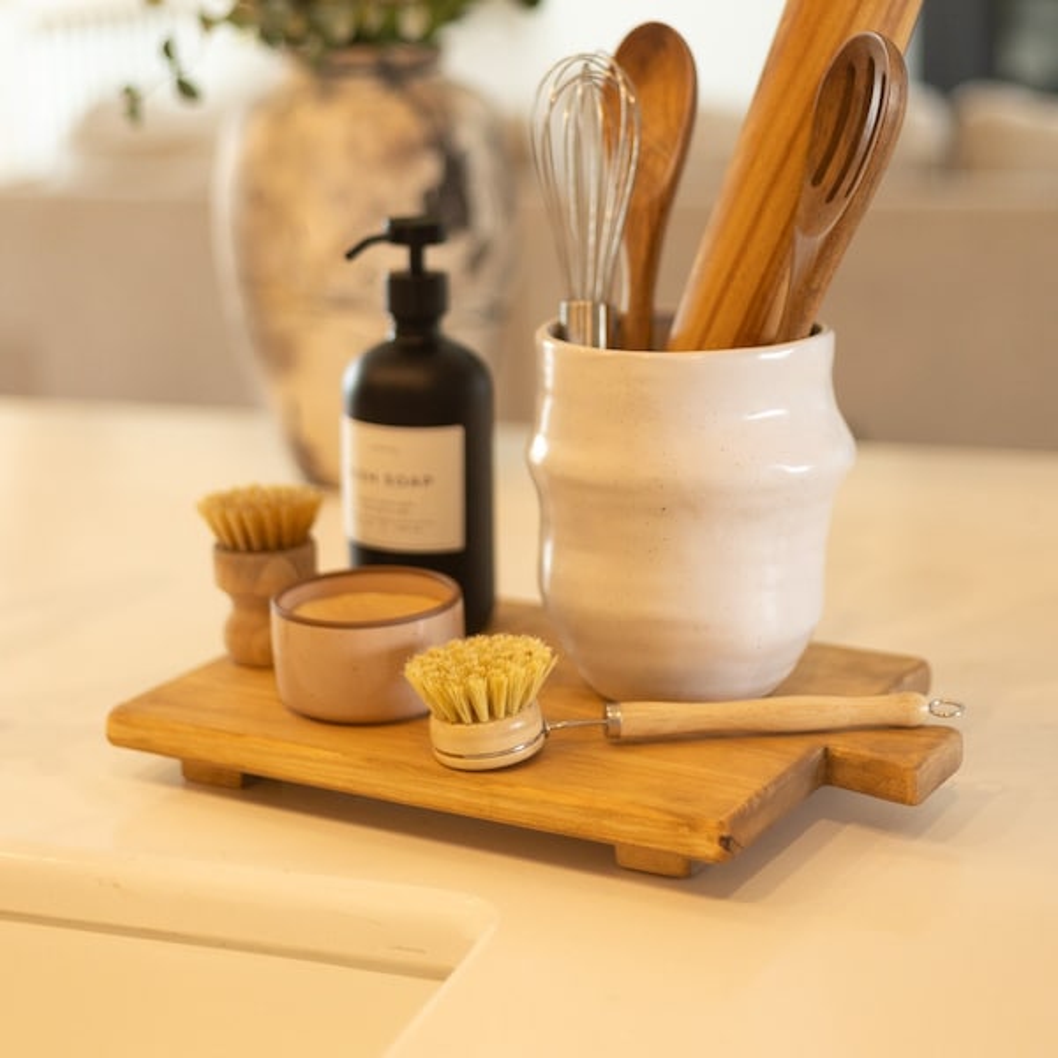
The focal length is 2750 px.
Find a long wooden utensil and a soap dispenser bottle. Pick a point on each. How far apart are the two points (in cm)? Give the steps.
Long wooden utensil: pixel (656, 164), depth ≈ 133.7 cm
Soap dispenser bottle: pixel (420, 436), depth ≈ 142.7 cm
Gap across the image ≈ 17.5 cm
Depth gap = 142.7 - 133.7 = 9.0 cm
Distance = √(gap across the image² + depth gap²) = √(17.5² + 9.0²) = 19.7 cm
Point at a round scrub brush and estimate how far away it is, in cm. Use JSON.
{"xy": [515, 720], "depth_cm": 122.8}
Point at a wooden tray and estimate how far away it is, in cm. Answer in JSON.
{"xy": [573, 766], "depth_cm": 123.1}
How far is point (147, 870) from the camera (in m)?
1.21
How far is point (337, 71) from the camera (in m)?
1.87
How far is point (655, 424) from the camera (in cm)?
123.9
